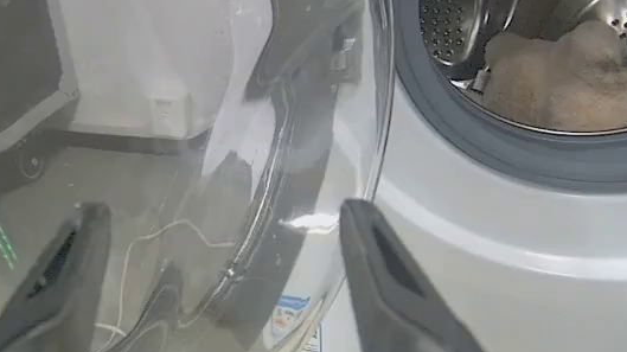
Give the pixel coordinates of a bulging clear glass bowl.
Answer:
[94, 91]

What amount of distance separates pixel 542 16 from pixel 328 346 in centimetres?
53.4

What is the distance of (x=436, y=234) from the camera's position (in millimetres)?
578

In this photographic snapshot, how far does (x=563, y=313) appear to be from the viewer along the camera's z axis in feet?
1.93

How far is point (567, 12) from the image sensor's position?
82.2cm

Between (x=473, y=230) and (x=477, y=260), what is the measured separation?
0.093ft

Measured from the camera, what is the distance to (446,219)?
58.6 centimetres

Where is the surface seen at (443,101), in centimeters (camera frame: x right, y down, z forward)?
(11.3, -6.5, 53.2)

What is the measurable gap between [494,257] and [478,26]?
417 millimetres

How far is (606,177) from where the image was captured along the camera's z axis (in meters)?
0.53

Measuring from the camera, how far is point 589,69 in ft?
2.08

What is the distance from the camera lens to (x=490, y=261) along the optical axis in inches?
22.79

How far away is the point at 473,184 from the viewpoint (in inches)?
22.18

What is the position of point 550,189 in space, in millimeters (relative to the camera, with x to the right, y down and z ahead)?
(210, 12, 550)
